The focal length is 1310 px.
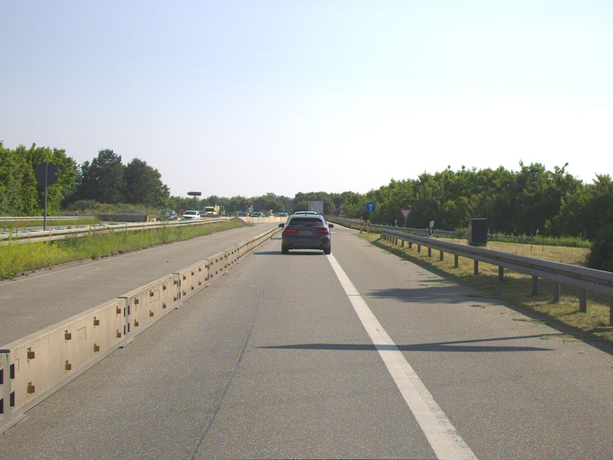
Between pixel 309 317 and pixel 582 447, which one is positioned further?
pixel 309 317

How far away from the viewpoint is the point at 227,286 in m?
26.9

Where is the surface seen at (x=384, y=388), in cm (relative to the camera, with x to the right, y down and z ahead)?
(70, 141, 1176)

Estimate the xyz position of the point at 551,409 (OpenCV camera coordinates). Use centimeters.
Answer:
(197, 144, 1057)

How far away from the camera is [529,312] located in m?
20.8

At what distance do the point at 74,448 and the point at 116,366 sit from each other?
4.74 meters

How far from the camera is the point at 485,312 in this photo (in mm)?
20801

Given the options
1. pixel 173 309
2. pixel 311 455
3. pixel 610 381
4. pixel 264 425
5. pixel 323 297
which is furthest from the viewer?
pixel 323 297

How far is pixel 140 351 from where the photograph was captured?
14784 millimetres

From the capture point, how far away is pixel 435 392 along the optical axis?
453 inches

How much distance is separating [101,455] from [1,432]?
655mm

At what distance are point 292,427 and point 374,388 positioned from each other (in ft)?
7.80

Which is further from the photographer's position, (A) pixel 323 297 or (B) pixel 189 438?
(A) pixel 323 297

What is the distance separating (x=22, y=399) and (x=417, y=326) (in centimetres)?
966

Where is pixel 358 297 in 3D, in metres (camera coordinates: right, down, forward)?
(0.97, 1.24, 24.31)

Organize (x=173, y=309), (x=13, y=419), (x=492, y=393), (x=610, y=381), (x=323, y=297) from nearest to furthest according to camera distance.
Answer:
(x=13, y=419) < (x=492, y=393) < (x=610, y=381) < (x=173, y=309) < (x=323, y=297)

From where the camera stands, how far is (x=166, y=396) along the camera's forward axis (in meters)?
11.1

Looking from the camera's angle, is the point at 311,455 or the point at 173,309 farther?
the point at 173,309

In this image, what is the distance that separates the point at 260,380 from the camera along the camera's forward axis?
483 inches

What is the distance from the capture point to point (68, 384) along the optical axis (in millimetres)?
10995

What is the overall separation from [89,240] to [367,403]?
3153 cm

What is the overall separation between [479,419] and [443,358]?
166 inches

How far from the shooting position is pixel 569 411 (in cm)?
1038
